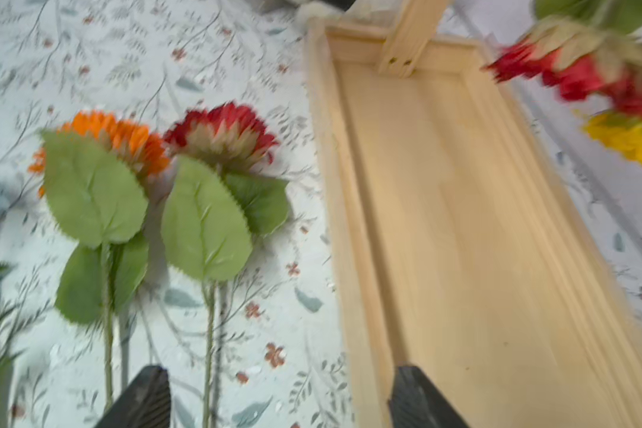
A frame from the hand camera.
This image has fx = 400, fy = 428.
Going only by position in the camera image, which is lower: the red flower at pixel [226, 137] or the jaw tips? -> the jaw tips
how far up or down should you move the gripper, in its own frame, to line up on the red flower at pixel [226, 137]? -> 0.048 m down
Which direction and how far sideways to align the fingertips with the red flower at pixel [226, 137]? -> 0.049 m to the left
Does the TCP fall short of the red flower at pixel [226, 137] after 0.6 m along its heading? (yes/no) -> no
